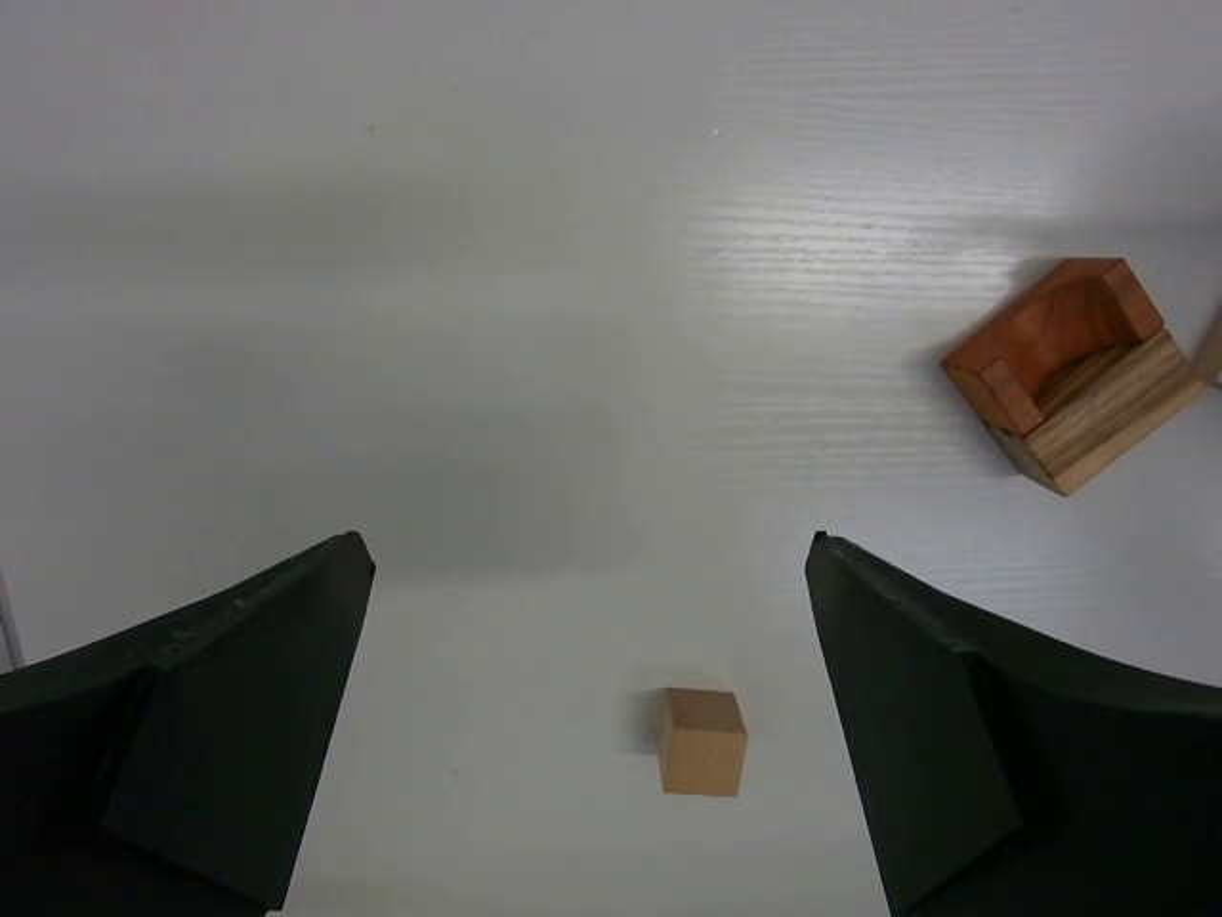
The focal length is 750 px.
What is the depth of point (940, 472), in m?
0.290
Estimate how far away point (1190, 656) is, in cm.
31.7
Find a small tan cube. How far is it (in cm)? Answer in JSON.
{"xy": [701, 749], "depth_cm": 28.6}
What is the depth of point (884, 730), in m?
0.110
